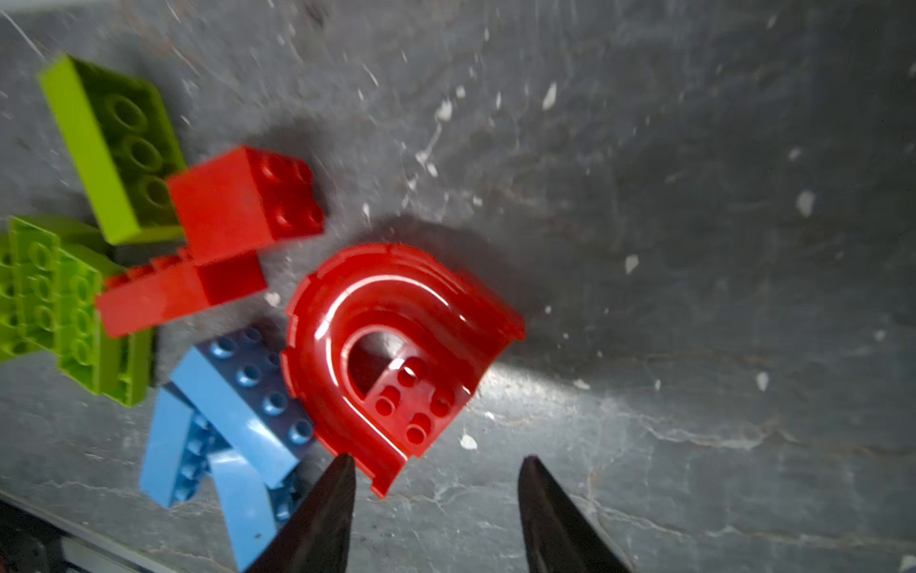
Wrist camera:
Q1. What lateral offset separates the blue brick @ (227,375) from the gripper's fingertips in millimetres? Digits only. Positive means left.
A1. +92

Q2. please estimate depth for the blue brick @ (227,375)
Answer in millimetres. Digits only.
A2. 135

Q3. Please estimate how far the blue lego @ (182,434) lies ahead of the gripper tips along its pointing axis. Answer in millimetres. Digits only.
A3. 39

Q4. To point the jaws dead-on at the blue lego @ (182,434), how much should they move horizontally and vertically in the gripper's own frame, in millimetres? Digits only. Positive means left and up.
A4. [+120, -33]

